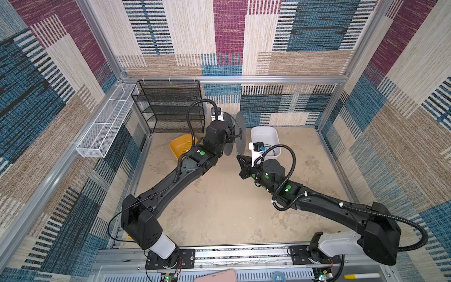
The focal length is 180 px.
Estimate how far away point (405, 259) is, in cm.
68.3
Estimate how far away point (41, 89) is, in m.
0.547
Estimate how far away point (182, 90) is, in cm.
104.2
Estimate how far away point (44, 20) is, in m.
0.563
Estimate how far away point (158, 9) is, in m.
0.731
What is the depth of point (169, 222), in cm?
84.0
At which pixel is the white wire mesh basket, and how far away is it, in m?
(98, 141), 0.717 m
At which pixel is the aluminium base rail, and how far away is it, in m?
(248, 263), 0.732 m
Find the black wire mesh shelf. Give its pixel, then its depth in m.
(166, 106), 1.124 m
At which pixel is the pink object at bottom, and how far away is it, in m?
(227, 275), 0.688 m
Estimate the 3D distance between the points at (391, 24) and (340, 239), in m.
0.867
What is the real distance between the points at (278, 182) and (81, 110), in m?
0.792
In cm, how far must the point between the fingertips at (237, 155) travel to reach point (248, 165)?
10.8
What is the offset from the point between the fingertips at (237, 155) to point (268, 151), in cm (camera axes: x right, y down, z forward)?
10.8, -2.1, -11.0
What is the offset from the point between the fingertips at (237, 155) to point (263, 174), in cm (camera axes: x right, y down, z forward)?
7.8, 5.3, -15.9
